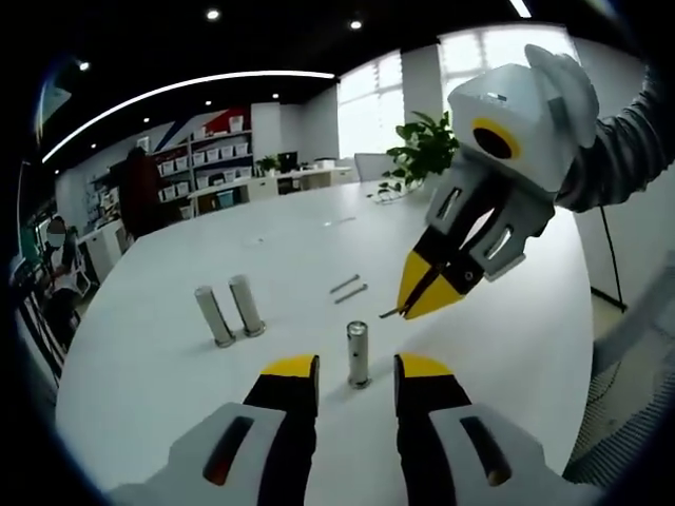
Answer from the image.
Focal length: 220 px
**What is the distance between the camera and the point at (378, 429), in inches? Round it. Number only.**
5

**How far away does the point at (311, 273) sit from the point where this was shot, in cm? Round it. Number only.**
33

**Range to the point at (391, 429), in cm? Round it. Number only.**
12

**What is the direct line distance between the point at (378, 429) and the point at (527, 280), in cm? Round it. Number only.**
31

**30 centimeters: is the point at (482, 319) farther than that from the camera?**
No.

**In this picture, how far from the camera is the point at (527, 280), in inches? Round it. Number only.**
11

